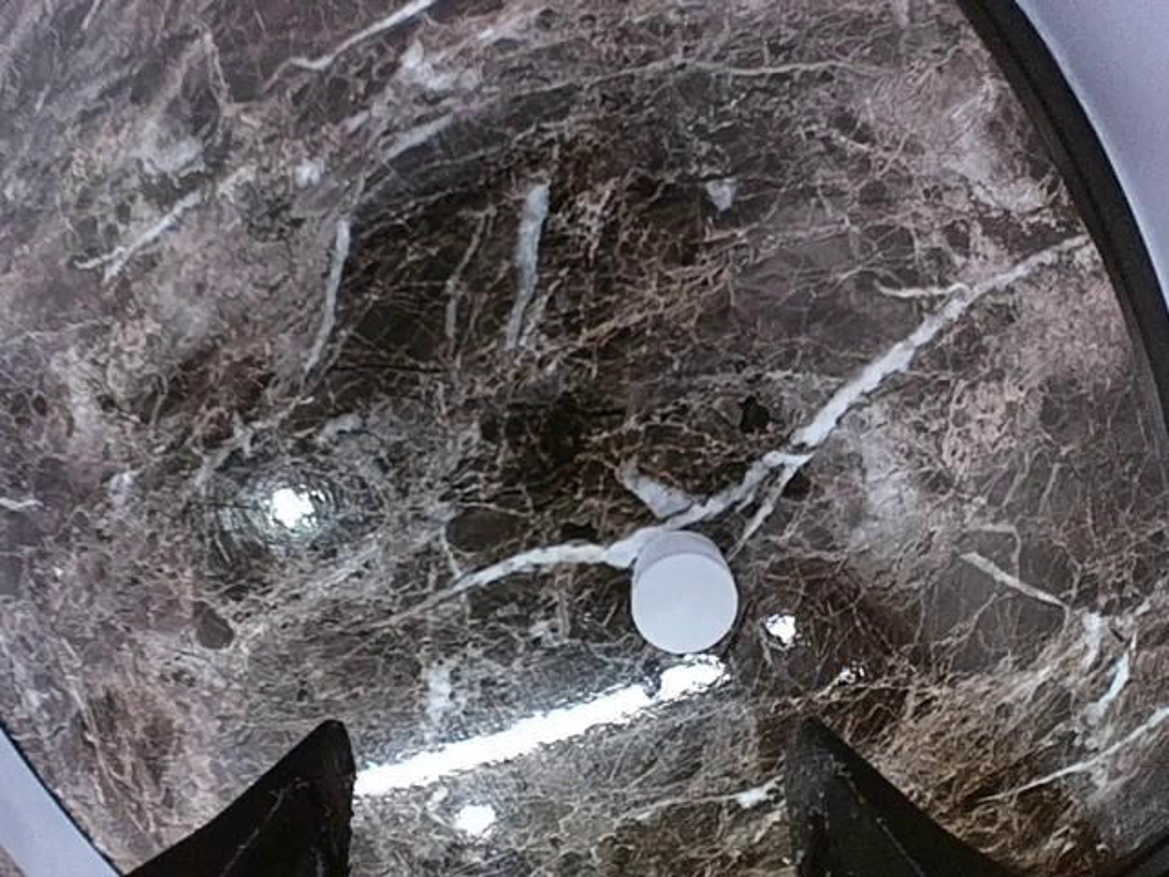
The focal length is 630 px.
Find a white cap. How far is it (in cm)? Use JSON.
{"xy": [684, 583], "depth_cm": 13.1}
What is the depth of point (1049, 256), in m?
0.13
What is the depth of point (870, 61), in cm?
13.4
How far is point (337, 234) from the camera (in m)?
0.15
